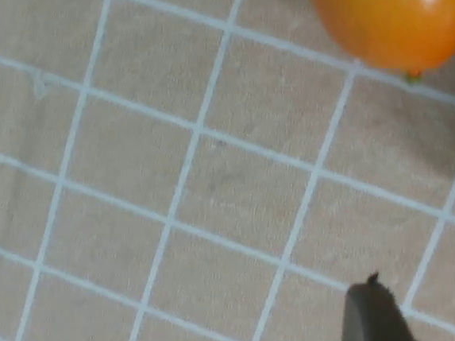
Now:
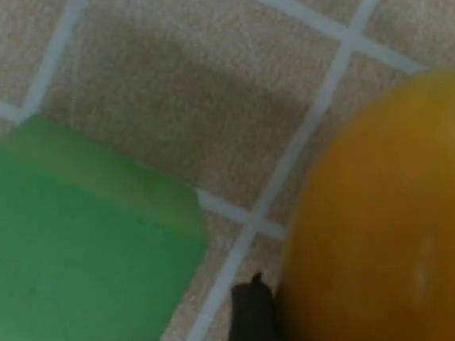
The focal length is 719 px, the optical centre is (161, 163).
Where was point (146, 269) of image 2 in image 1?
out of view
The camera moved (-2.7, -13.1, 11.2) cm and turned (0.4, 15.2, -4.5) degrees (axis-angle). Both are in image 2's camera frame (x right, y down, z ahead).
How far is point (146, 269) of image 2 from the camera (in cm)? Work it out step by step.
Same point in image 1: out of view, so can't triangulate
Depth: about 10.4 cm
